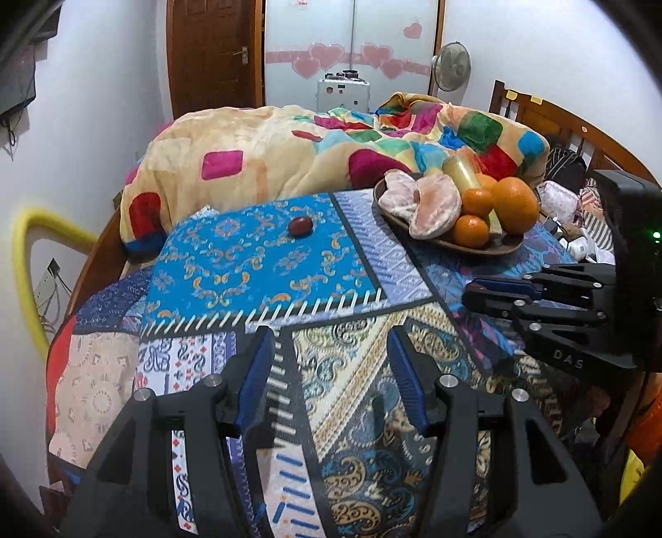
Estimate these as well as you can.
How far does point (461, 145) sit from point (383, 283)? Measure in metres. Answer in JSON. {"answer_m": 0.68}
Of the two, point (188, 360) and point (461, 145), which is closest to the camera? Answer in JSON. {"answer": "point (188, 360)"}
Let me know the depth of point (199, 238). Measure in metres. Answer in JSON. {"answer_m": 0.25}
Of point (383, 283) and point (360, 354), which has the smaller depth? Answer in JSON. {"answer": "point (360, 354)"}
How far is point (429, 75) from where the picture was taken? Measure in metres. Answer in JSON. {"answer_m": 1.66}
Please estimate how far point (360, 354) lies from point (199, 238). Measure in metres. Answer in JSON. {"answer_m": 0.21}
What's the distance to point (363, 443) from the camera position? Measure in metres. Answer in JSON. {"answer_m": 0.12}
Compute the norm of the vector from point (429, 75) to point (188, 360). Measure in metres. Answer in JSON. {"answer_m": 2.52}
